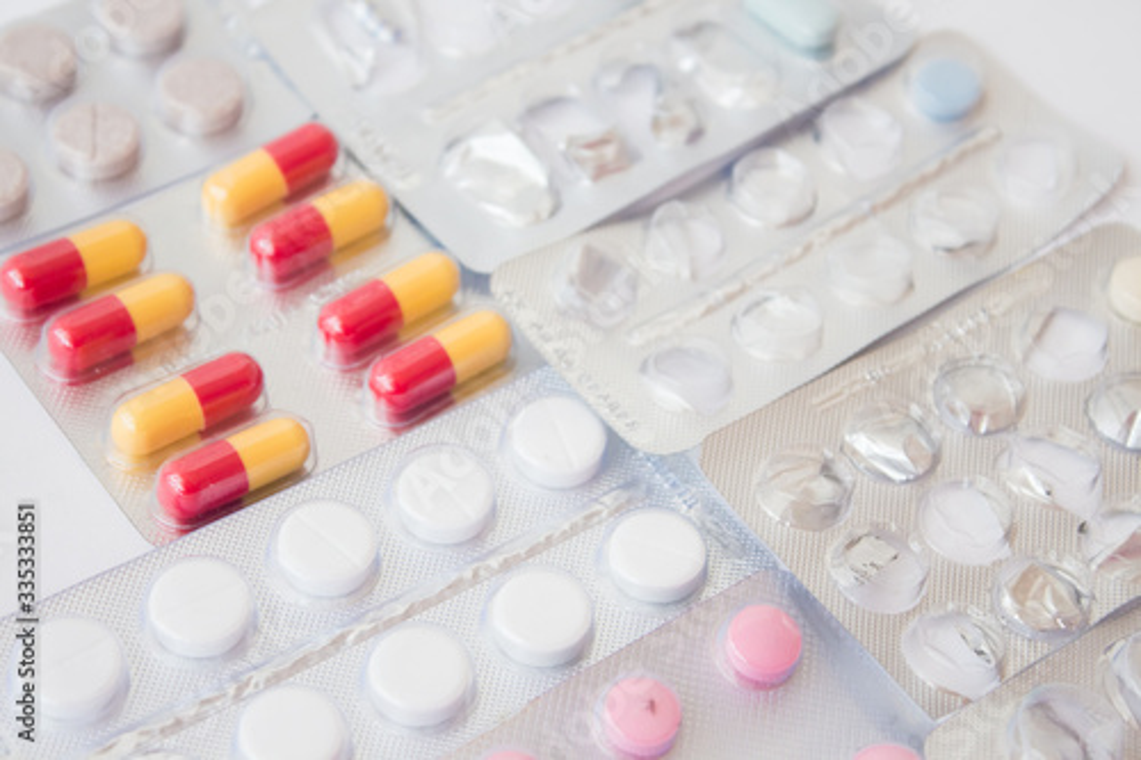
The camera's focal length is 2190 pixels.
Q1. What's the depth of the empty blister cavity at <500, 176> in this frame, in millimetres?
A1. 271 mm

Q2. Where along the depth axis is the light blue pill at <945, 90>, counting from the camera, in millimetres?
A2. 280 mm

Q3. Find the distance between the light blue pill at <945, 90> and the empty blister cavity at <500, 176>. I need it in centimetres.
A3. 5.8 cm

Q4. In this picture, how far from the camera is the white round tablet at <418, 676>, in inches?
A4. 9.2 in

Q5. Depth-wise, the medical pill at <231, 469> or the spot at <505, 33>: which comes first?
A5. the medical pill at <231, 469>

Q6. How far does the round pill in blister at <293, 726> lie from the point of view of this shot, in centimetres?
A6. 22.9 cm

